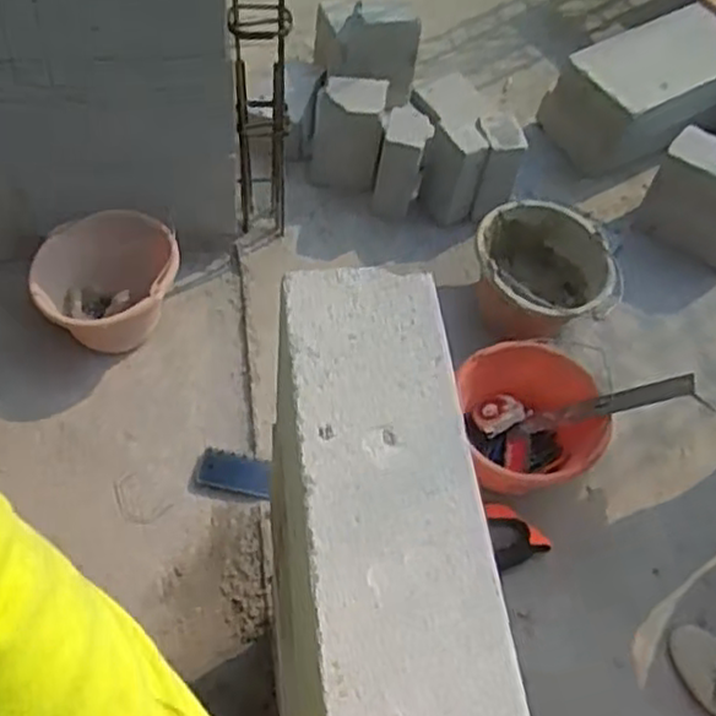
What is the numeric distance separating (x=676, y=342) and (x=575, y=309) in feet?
1.01

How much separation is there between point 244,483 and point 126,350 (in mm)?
361

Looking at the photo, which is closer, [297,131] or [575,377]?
[575,377]

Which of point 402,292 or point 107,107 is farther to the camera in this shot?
point 107,107

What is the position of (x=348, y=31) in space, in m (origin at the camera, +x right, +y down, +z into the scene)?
(-0.022, -0.654, 1.646)

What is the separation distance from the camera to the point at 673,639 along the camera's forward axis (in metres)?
1.28

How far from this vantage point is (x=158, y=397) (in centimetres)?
145.0

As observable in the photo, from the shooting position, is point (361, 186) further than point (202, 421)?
Yes

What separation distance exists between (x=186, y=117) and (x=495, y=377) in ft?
2.29

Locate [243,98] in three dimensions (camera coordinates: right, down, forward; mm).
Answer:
(-203, -454, 1422)

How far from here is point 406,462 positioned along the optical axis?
17.85 inches

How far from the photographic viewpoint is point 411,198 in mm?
1665

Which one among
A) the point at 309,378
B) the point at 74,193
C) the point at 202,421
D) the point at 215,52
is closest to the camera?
the point at 309,378

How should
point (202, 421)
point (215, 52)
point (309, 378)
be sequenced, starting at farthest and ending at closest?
point (202, 421) → point (215, 52) → point (309, 378)

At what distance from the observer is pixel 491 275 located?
146.8cm

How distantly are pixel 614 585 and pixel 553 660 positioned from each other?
16.1 centimetres

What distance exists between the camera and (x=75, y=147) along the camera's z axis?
1.46 metres

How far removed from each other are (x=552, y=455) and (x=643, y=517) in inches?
7.56

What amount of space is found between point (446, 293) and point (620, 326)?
1.189ft

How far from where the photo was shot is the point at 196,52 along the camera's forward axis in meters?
1.27

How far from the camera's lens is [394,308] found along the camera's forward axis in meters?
0.51

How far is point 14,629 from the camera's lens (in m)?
0.22

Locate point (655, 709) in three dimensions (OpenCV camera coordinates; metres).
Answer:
(0.436, 0.520, 1.244)
